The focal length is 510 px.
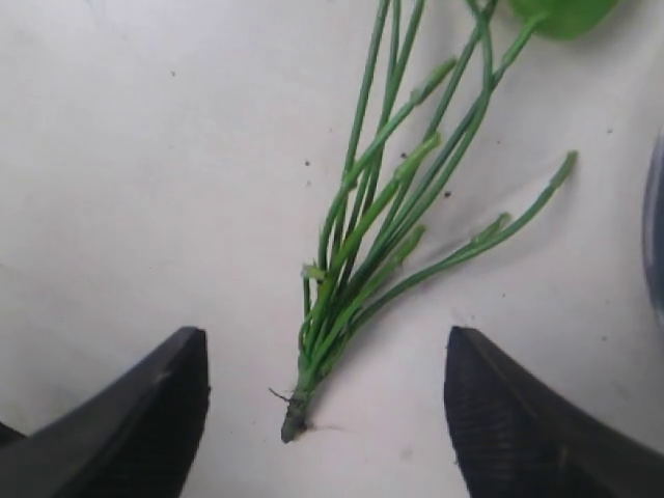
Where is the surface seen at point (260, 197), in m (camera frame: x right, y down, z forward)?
(-0.031, -0.014, 0.225)

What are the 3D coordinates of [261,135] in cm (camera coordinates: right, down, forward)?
(-2.9, -4.0, 21.7)

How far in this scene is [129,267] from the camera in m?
0.247

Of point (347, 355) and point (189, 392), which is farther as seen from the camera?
point (347, 355)

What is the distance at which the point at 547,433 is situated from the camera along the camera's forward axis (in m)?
0.076

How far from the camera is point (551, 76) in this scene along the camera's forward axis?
0.633 feet

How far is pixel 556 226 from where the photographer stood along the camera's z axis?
20.9cm

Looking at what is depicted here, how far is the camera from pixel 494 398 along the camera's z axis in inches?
3.60

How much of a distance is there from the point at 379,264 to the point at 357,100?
0.069 meters

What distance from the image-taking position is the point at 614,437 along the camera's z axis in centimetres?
7.6

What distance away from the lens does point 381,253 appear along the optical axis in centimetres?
21.6

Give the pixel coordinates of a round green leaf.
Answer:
[560,14]

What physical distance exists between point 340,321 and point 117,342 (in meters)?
0.120

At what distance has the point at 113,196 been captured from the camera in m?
0.237

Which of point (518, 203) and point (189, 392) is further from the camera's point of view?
point (518, 203)

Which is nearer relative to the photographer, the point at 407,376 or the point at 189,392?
the point at 189,392

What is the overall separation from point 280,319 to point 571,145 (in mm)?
145

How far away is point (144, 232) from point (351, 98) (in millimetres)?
115
